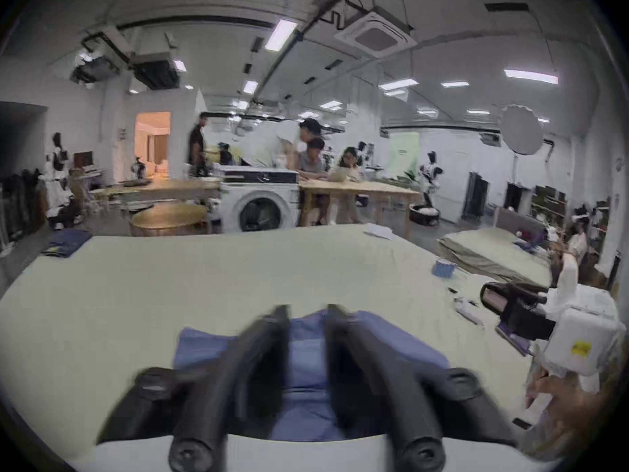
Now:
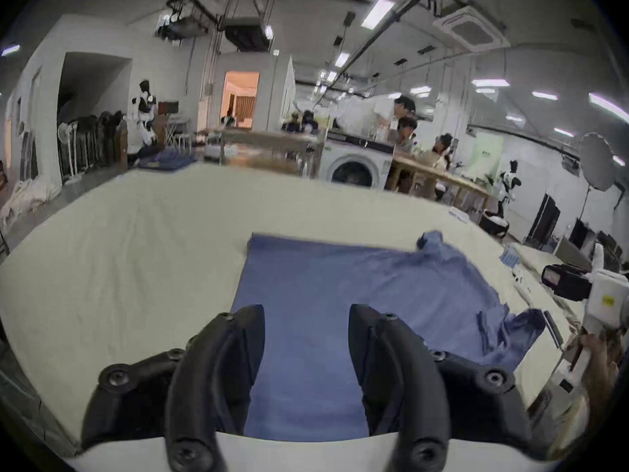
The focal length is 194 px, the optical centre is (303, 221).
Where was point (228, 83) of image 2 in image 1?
[142, 125]
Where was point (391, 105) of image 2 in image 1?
[297, 129]
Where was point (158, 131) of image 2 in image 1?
[74, 188]
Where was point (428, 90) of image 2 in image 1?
[338, 103]
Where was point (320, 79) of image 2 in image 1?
[234, 108]
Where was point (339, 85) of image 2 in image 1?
[253, 112]
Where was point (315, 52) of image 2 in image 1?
[225, 82]
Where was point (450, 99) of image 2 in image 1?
[359, 107]
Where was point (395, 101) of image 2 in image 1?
[300, 125]
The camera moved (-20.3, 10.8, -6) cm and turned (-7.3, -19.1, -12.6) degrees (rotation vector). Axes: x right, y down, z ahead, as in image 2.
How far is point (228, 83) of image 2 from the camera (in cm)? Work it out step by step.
Same point in image 1: (142, 125)
Lens distortion: too large to triangulate
Depth by eye ≈ 496.7 cm
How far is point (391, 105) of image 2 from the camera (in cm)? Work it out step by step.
Same point in image 1: (297, 129)
Lens distortion: too large to triangulate
Depth by eye ≈ 160.5 cm
